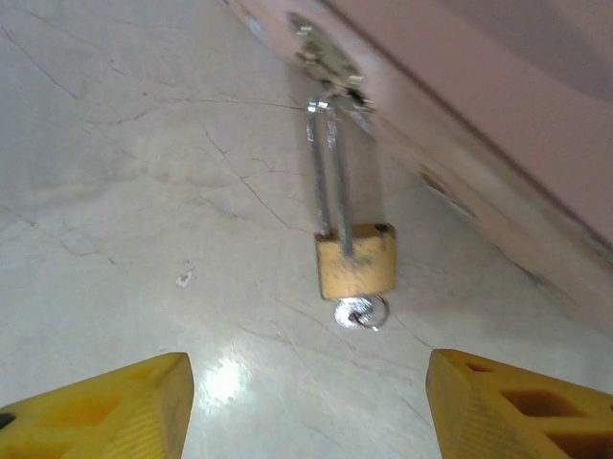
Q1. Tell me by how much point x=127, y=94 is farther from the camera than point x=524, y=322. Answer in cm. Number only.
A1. 3.5

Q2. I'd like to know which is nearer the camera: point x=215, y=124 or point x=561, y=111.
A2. point x=561, y=111

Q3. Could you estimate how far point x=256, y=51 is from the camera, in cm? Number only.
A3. 16.5

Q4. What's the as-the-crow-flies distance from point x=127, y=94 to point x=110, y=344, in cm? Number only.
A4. 12.1

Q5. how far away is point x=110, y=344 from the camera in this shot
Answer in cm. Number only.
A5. 18.1

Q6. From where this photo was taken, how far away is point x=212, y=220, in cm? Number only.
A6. 17.0

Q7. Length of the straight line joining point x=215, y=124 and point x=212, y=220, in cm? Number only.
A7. 4.3

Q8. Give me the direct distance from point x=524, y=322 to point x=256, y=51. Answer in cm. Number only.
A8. 15.7

